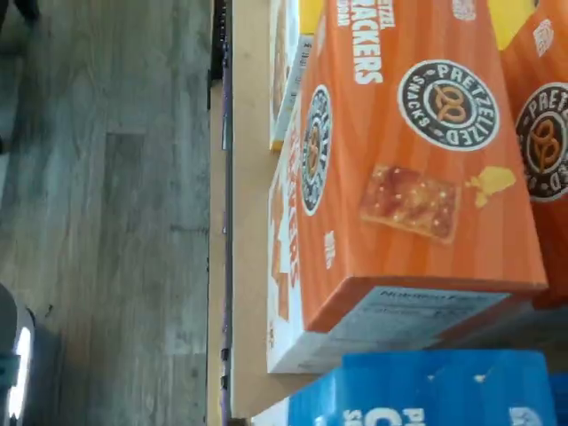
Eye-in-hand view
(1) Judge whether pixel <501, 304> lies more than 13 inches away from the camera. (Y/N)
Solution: N
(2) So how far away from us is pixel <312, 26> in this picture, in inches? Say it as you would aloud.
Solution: twelve inches
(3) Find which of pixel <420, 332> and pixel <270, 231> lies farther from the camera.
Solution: pixel <270, 231>
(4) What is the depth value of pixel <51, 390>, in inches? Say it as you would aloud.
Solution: thirty-nine inches
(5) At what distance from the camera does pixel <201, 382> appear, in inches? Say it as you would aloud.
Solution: forty-one inches
